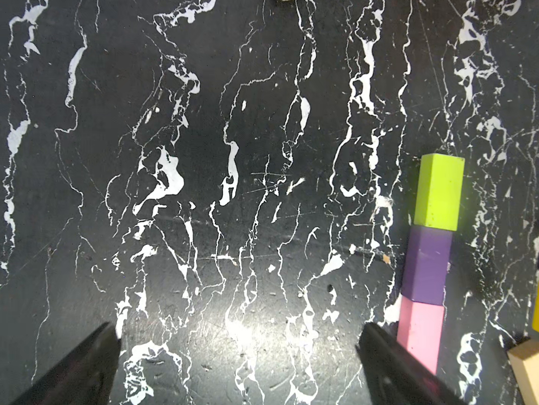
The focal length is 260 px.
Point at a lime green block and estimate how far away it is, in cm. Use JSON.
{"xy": [442, 168], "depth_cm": 22.1}
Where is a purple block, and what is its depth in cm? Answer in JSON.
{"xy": [430, 242], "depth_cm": 21.9}
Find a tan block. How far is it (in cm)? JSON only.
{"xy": [531, 357], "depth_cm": 22.6}
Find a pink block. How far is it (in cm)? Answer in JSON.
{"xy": [422, 316], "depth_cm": 21.8}
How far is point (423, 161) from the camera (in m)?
0.23
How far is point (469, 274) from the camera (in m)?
0.24
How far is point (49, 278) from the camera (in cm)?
21.0
